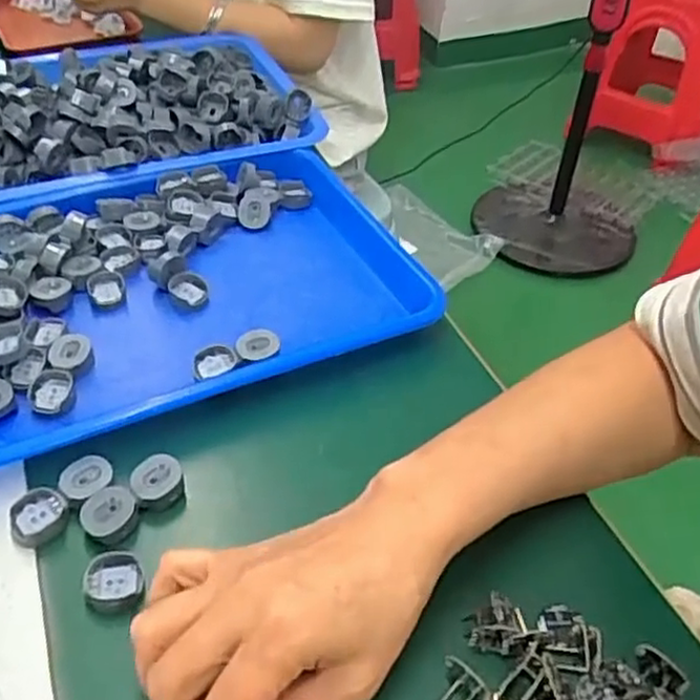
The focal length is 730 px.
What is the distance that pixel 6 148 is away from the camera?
57.7 centimetres

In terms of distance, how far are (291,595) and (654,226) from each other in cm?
169.5

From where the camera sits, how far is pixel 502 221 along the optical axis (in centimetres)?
177.2

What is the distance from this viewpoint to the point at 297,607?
29.5 centimetres

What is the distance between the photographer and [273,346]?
0.474 metres

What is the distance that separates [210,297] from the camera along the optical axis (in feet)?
1.673

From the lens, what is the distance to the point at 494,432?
380mm

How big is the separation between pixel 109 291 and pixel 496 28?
7.341 feet

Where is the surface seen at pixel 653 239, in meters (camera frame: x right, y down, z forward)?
(0.706, -0.259, 1.744)

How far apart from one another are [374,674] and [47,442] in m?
0.215

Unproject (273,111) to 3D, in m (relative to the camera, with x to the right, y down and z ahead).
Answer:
(-0.068, -0.212, 0.638)

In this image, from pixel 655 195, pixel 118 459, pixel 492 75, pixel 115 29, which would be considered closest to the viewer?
pixel 118 459

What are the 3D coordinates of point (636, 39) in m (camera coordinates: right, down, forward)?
(0.769, -0.835, 1.969)

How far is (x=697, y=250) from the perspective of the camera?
1244 millimetres

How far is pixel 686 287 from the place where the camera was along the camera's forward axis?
395 millimetres

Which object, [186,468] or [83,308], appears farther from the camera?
[83,308]

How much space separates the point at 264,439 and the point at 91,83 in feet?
1.249

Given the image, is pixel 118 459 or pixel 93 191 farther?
pixel 93 191

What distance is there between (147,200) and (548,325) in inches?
49.46

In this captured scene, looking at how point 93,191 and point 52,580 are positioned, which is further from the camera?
point 93,191

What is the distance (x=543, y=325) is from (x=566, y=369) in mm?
1300

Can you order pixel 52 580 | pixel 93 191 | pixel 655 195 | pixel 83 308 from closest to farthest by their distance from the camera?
pixel 52 580
pixel 83 308
pixel 93 191
pixel 655 195

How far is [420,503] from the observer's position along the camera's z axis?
1.120 feet
